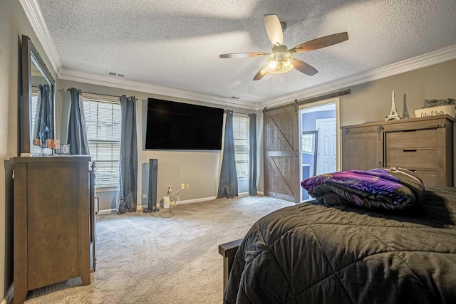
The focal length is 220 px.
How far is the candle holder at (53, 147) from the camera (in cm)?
225.8
